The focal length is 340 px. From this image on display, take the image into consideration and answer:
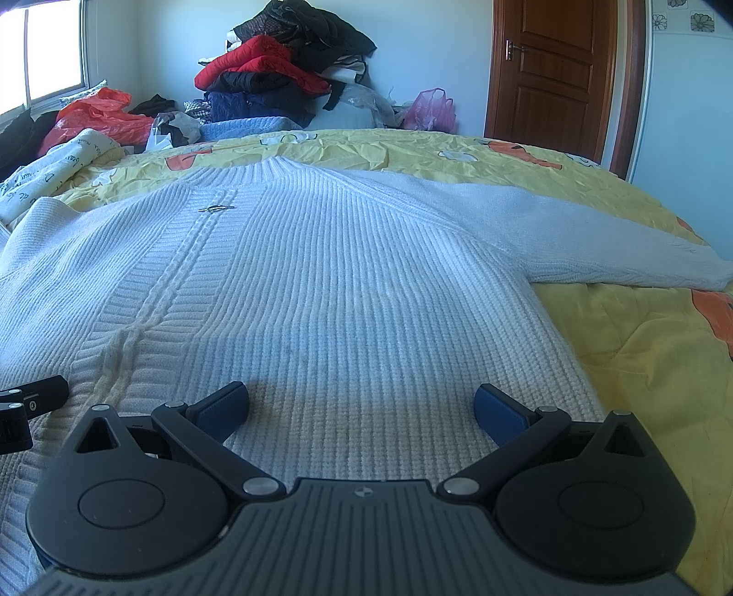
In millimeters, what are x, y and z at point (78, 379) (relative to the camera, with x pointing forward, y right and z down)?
(136, -157, 40)

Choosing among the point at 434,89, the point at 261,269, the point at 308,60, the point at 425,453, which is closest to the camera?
the point at 425,453

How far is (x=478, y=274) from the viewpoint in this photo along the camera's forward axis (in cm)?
19.3

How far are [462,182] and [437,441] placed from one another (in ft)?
1.008

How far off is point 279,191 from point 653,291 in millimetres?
364

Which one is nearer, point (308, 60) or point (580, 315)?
point (580, 315)

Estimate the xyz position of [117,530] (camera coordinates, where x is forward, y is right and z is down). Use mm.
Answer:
(36, -40, 37)

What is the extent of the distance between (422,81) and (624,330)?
7.152ft

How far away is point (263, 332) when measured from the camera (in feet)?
0.559

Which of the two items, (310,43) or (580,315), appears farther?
(310,43)

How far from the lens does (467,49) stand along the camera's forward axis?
161.1cm

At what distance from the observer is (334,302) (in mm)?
188

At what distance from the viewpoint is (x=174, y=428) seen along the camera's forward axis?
0.072 meters

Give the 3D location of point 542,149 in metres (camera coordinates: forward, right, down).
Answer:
(0.570, 0.365, -0.319)

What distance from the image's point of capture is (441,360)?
15.7cm

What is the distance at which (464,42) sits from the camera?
1584mm

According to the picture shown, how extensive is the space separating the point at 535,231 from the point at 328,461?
249 mm

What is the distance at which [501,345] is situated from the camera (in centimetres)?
15.7

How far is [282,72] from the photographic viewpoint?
1309 millimetres

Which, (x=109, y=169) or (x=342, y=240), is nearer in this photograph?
(x=342, y=240)

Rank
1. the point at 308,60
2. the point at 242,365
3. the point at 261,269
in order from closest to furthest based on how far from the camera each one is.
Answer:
the point at 242,365 → the point at 261,269 → the point at 308,60

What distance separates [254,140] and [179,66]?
231.7 centimetres

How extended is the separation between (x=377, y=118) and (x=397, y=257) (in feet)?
5.518
